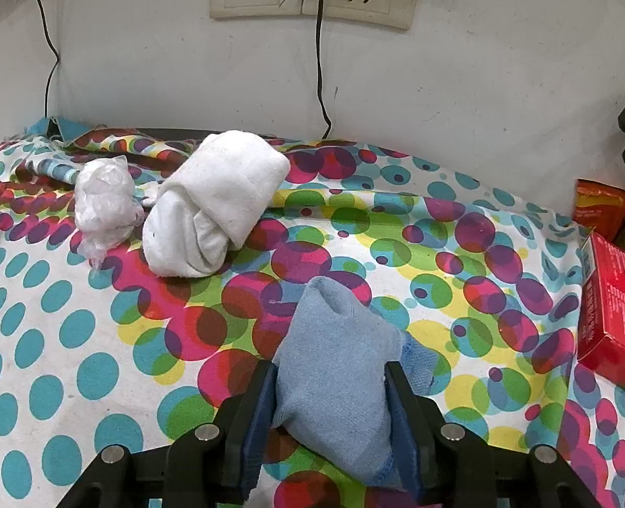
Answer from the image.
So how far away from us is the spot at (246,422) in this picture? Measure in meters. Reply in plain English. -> The distance from the camera to the spot at (246,422) is 0.078 meters.
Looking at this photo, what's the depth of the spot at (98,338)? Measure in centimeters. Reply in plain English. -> The estimated depth of the spot at (98,338) from the camera is 13.4 centimeters.
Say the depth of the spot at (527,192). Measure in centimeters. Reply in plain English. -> The depth of the spot at (527,192) is 25.5 centimeters.
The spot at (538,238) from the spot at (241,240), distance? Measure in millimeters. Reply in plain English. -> The distance of the spot at (538,238) from the spot at (241,240) is about 207 millimeters.
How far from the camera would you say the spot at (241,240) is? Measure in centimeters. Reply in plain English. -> The camera sees the spot at (241,240) at a depth of 16.3 centimeters.
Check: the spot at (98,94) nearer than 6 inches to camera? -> no
